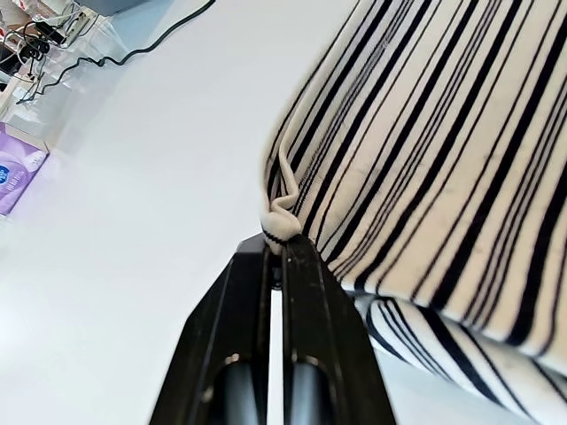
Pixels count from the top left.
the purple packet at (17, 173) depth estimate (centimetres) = 41.4
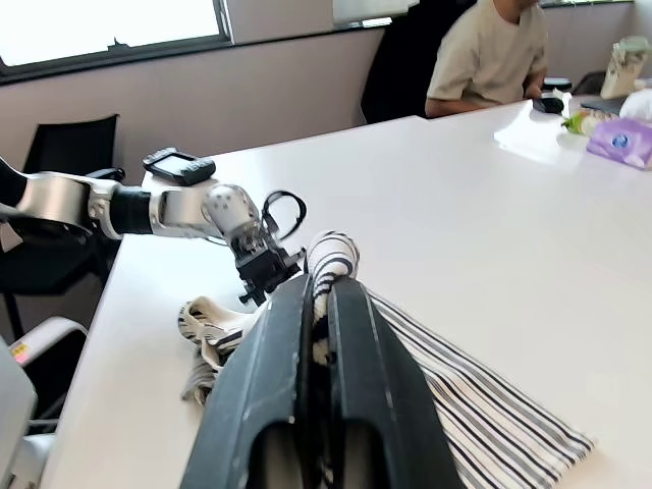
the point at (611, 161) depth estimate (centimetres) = 57.9
